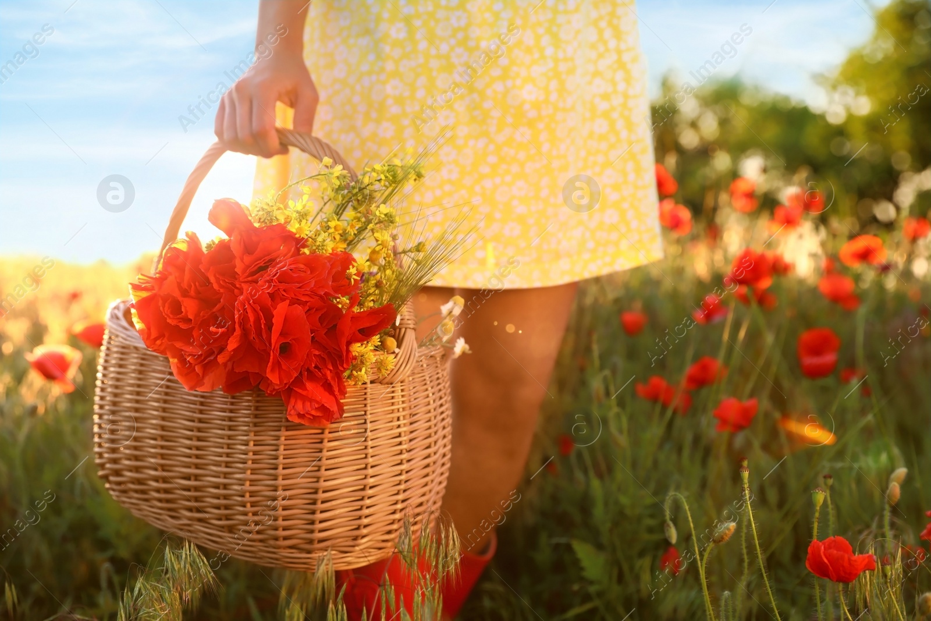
**How much is the width of the wicker basket? Use centimeters. Roughly is fine.**
Approx. 37 centimetres.

**What's the basket handle at 316,153's width? Use centimeters. Roughly is fine.**
Approx. 30 centimetres.

**Give the depth of the bouquet of flowers relative to the camera. Use centimeters. Roughly is fine.**
Approx. 103 centimetres.

